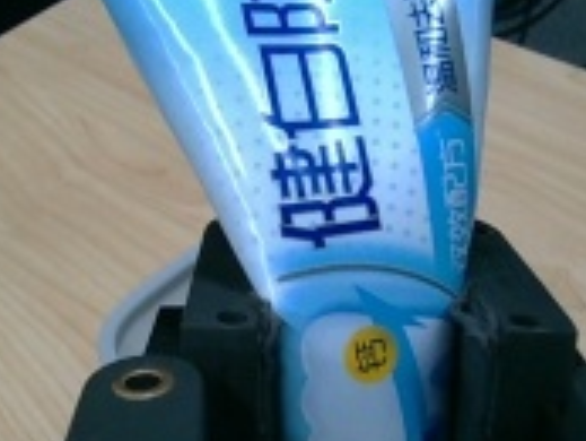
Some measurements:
Q: What's the distance to the tube at (340, 127) from the camera position? No need to be exact.
A: 8 cm
Q: How much more depth does point (533, 130) have than point (414, 262)? No need to be exact.
A: 37 cm
Q: Would you say point (306, 357) sits under 20 cm away from the camera?
A: yes
Q: Which one is closer to the lens, point (76, 273) or point (526, 72), in this image?
A: point (76, 273)
